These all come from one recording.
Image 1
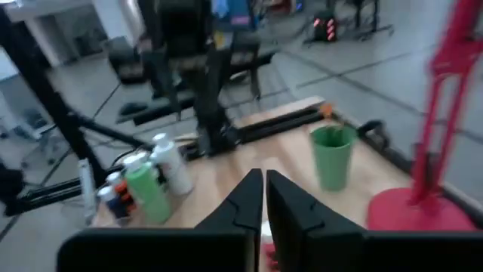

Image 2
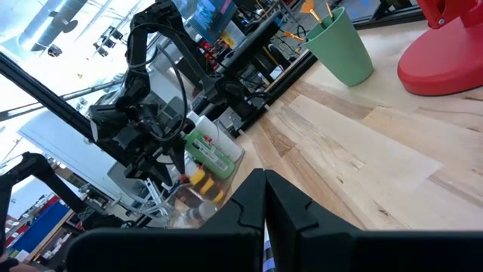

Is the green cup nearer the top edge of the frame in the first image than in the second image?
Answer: no
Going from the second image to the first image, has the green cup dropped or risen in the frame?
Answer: dropped
